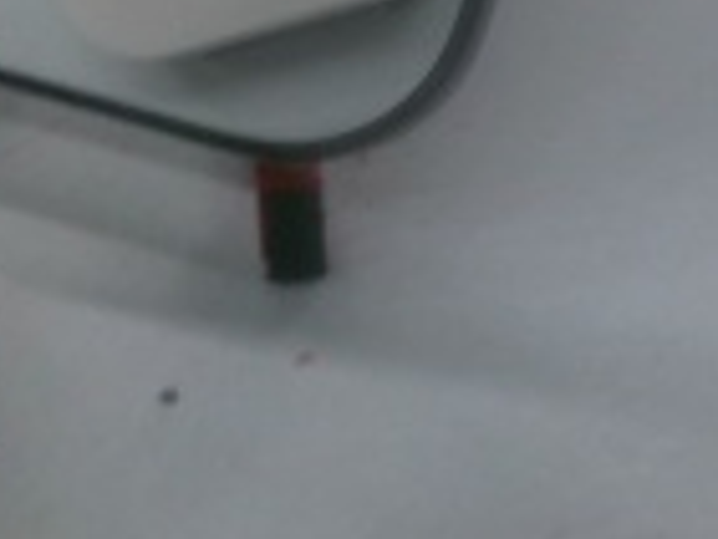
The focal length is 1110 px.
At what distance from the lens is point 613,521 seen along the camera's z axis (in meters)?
0.16

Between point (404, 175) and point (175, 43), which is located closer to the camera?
point (175, 43)

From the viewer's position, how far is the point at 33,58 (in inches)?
7.27

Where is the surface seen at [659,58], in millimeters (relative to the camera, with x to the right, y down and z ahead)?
(66, -46, 239)

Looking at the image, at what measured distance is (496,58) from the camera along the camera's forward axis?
9.40 inches

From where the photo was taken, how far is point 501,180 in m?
0.21

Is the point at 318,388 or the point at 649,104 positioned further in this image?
the point at 649,104

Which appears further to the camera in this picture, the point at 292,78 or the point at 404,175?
the point at 404,175

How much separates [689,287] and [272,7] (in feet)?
0.29

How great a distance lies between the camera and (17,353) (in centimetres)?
18.0

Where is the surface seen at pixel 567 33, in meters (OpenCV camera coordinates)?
(0.047, -0.053, 0.246)

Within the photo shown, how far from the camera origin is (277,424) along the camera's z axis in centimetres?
17.2

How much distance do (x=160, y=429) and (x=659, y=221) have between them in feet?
0.32

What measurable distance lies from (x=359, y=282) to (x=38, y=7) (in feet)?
0.24

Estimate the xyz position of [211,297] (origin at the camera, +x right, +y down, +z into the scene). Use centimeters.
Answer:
(-2.5, 0.4, 18.9)

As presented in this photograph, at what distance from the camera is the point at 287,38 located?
0.562ft

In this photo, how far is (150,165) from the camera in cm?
21.2

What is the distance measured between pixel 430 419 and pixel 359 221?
0.04 meters

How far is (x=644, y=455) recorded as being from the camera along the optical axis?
169 mm

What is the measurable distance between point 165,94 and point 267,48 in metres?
0.02

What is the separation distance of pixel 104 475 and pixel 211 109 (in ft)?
0.19
